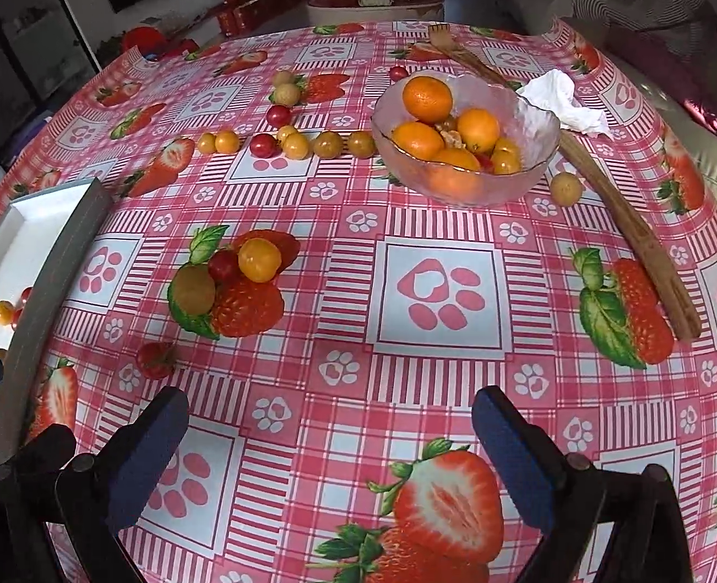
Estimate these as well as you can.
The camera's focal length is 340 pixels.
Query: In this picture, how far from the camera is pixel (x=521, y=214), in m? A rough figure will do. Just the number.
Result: 0.20
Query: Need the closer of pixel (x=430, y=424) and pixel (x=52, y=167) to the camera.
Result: pixel (x=430, y=424)
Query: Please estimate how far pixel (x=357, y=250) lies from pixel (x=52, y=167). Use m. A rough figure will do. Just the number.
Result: 0.48
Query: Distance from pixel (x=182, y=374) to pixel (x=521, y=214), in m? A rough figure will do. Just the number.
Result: 0.23
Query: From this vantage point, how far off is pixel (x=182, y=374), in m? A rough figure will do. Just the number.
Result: 0.17
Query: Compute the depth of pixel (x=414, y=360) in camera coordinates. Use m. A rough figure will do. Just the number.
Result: 0.16
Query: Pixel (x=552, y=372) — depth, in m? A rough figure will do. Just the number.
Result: 0.15
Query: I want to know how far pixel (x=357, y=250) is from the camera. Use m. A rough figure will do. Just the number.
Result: 0.20
